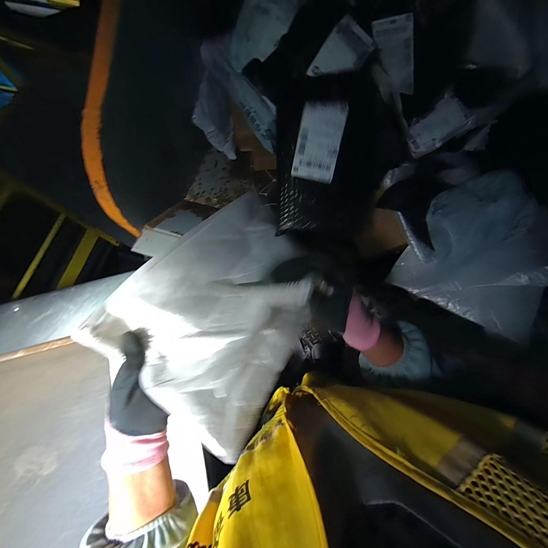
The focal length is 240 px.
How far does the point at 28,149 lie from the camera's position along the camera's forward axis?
1087 millimetres

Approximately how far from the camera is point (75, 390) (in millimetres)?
512

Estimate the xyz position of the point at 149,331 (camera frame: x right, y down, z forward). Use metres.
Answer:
(-0.156, 0.073, 0.297)

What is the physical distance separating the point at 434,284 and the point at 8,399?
2.946 feet

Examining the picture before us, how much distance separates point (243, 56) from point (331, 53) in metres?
0.244

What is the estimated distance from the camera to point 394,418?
233mm

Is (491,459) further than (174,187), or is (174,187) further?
(174,187)

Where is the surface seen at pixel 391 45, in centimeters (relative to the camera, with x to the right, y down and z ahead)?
(21.0, -40.9, 42.5)

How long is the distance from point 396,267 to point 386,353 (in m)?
0.224

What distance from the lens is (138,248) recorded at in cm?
55.6

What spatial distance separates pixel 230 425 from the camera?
235 millimetres

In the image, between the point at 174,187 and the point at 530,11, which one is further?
the point at 174,187

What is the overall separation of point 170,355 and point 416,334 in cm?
32.3

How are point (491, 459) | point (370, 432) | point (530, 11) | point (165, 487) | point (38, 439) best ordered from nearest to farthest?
point (491, 459), point (370, 432), point (165, 487), point (530, 11), point (38, 439)

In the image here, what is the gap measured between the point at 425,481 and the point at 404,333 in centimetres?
18.4

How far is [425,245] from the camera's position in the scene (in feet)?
1.537

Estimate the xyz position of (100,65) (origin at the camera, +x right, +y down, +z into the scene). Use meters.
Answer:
(-0.290, -0.348, 0.397)

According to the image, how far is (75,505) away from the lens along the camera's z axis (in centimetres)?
43.9

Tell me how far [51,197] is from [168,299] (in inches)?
54.50

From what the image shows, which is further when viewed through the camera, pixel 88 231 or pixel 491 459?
pixel 88 231

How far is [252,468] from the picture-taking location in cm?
24.3

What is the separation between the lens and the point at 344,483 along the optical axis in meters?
0.199

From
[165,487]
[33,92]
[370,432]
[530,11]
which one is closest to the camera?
[370,432]
